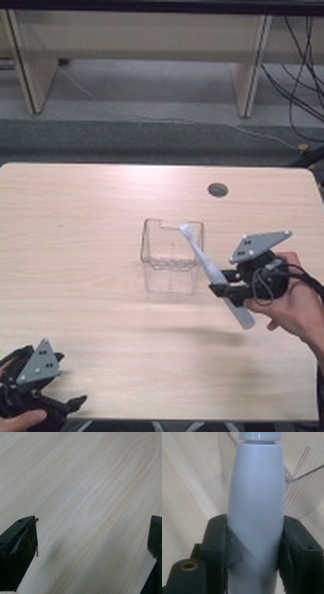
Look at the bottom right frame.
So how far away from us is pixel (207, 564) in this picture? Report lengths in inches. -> 2.9 inches
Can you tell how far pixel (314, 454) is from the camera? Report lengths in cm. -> 22.4 centimetres
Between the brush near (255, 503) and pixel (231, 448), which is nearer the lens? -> The brush near (255, 503)
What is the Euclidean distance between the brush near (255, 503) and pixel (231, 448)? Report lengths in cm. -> 11.6 centimetres
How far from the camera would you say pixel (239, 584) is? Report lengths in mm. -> 94 millimetres
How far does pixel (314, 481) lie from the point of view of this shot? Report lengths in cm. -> 15.4 centimetres
